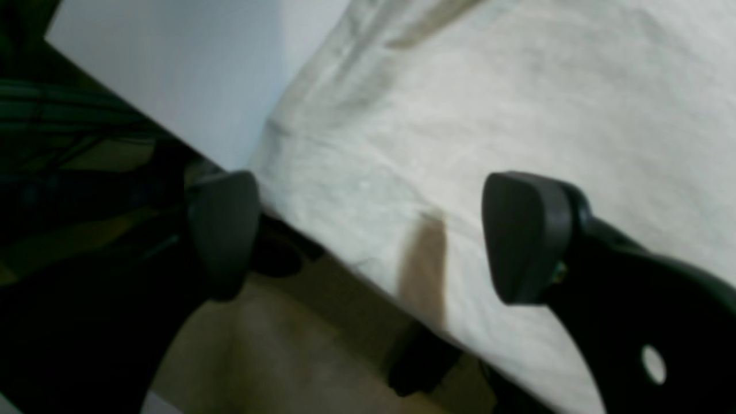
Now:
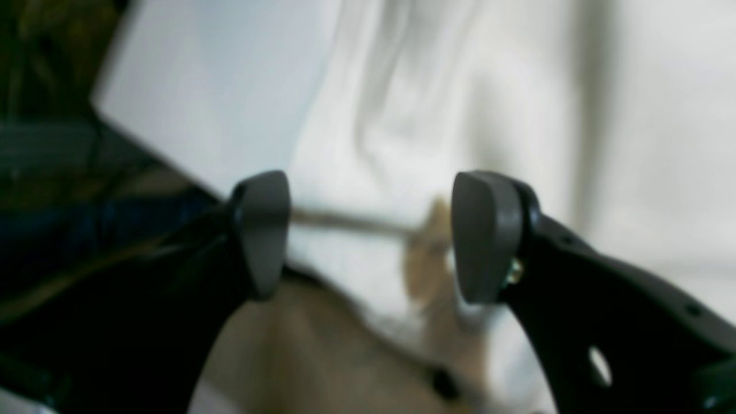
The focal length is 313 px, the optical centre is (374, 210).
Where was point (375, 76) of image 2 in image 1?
[327, 29]
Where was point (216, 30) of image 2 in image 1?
out of view
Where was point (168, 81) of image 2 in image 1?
[125, 22]
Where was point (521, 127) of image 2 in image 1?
[451, 82]
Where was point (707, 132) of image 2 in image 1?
[595, 92]
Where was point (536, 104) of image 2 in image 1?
[463, 62]
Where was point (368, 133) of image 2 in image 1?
[318, 81]
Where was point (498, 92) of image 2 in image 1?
[432, 50]
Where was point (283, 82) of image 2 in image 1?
[241, 29]
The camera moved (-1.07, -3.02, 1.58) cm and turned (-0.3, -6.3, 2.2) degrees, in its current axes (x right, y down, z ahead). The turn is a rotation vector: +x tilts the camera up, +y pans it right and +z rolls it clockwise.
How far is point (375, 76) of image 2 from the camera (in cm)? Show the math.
Same point in image 1: (327, 29)
Lens distortion: small
With the camera's turn undone = (327, 29) rotated by (0.3, 6.3, -2.2) degrees = (355, 30)
Shift in y = 30 - 76 = -46 px
Pixels from centre = 30 - 210 = -180 px
Depth = (focal length * move down - pixels from centre * move ahead) / shift = (313 * (-3.02) - (-180) * 1.58) / (-46) = (-945.26 - (-284.4)) / (-46) = -660.86 / (-46) = 14.4 cm
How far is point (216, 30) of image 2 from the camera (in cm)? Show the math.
Same point in image 1: out of view, so can't triangulate
Depth: about 15.8 cm
